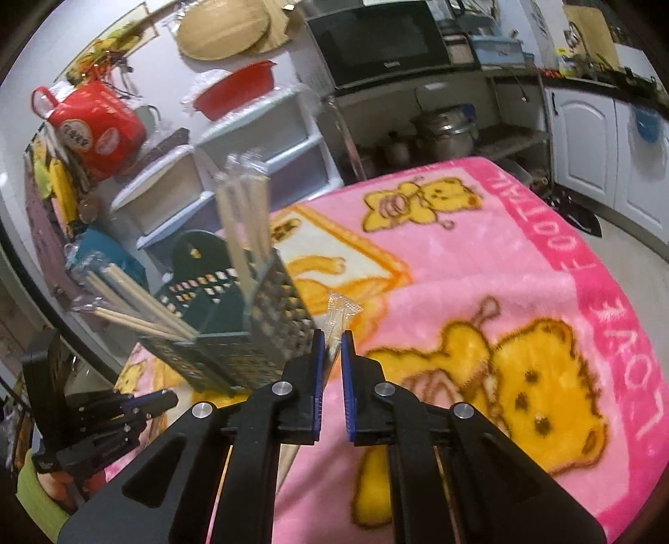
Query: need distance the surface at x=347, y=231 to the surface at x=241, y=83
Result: 557 millimeters
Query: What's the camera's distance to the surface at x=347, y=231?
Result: 423 millimeters
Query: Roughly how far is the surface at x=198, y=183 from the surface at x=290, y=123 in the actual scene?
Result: 336 millimeters
